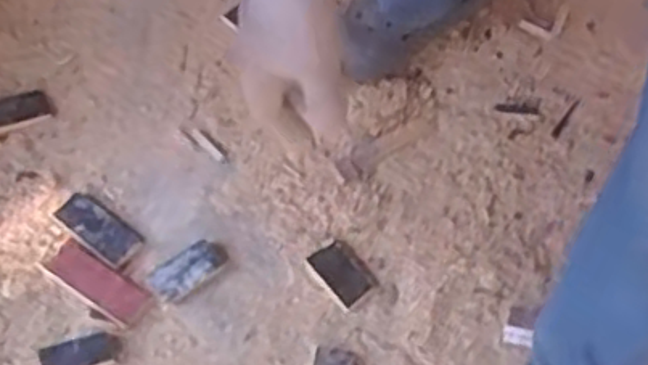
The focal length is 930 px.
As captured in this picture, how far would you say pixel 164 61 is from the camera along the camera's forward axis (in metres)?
1.348

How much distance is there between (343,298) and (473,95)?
1.189ft

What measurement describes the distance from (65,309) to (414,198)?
1.529 feet

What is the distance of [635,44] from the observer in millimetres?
1323

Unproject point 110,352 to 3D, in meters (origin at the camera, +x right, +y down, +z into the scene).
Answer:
(-0.254, 0.202, 1.119)

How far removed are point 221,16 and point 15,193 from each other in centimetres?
38.3

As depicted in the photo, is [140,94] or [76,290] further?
[140,94]

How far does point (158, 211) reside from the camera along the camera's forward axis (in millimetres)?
1226

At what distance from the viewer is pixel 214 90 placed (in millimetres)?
1322

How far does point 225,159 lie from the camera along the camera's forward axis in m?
1.268

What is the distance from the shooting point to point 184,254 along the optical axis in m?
1.189

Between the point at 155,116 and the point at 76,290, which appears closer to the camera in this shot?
the point at 76,290

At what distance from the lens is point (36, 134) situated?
1.276m

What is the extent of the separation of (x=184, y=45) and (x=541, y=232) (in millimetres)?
577

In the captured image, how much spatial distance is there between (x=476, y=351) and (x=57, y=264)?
0.532 metres

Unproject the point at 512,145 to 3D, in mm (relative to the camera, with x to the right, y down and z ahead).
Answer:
(259, -51, 1276)

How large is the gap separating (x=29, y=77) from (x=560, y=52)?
2.494ft

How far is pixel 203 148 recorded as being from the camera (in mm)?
1276

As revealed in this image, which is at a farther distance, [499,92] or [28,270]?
[499,92]

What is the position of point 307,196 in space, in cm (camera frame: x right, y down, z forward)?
(-2.1, 1.9, 124.3)

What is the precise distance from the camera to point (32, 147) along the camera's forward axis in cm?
126.3
